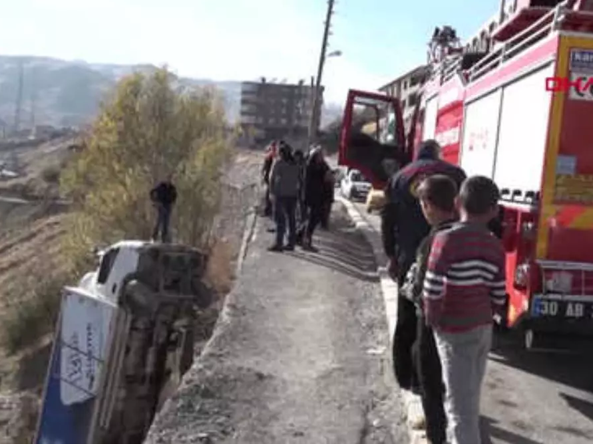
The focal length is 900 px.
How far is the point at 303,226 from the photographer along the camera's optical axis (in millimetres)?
14189

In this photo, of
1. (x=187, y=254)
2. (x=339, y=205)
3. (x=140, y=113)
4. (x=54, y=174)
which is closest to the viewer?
(x=187, y=254)

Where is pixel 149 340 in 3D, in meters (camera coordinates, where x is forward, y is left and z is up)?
(7.94, 1.29, -1.04)

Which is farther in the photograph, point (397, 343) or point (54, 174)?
point (54, 174)

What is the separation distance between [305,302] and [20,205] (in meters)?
66.2

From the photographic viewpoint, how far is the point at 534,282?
19.7 feet

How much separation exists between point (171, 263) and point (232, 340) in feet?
3.48

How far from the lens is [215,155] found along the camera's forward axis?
34.5 meters

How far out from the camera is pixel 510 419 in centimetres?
610

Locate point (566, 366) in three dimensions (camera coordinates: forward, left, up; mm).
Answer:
(7833, -2350, -1262)

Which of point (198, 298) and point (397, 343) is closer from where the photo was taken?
point (397, 343)

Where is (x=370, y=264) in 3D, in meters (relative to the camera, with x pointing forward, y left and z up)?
(13.41, -1.10, -0.63)

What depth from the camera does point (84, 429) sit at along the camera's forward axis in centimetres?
809

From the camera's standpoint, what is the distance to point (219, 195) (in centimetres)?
3345

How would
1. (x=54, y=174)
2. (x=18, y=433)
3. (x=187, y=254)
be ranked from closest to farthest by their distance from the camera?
(x=187, y=254)
(x=18, y=433)
(x=54, y=174)

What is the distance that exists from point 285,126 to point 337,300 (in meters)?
68.7

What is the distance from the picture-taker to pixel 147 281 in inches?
305

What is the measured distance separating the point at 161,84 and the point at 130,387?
29857mm

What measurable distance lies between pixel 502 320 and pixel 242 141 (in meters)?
66.8

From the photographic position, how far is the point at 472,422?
437 centimetres

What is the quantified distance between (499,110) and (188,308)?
124 inches

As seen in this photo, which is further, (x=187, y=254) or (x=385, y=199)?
(x=187, y=254)

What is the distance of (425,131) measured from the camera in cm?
1263
